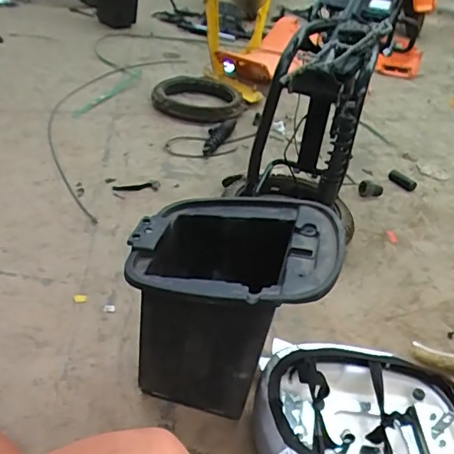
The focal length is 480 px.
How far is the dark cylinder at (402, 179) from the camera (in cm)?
161.5
